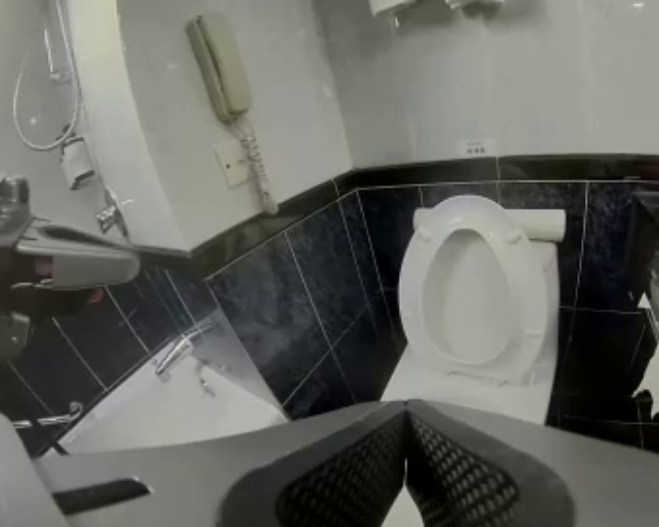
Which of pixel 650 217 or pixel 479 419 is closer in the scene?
pixel 479 419

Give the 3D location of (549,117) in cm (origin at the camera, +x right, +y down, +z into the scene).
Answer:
(49.2, -34.4, 50.1)

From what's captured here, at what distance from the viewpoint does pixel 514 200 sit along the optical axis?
2.142 ft

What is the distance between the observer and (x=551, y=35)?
0.408 meters

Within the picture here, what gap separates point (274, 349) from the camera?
0.753 m

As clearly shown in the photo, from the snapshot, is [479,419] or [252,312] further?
[252,312]

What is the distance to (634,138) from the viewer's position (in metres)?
0.390

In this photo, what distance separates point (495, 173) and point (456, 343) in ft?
1.508

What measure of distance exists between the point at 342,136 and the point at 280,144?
0.251 metres

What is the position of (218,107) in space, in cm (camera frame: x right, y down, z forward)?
(-23.5, -30.5, 55.0)

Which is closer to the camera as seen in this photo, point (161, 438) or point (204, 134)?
point (204, 134)

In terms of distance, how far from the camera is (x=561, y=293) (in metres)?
0.687

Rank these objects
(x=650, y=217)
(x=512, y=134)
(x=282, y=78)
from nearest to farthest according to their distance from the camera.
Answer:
(x=650, y=217) < (x=512, y=134) < (x=282, y=78)

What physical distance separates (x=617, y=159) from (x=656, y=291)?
331mm

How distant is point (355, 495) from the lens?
77 millimetres

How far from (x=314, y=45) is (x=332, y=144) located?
0.969 ft

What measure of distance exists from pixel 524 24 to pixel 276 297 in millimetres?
878

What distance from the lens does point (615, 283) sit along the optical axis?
564 mm

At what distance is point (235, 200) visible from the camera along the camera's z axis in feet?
2.084

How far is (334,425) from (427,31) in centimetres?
82.4

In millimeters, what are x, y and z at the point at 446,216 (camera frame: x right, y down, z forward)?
(246, -101, 580)

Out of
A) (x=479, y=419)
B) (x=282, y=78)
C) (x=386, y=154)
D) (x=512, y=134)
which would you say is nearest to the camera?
(x=479, y=419)

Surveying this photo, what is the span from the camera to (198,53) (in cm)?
49.8
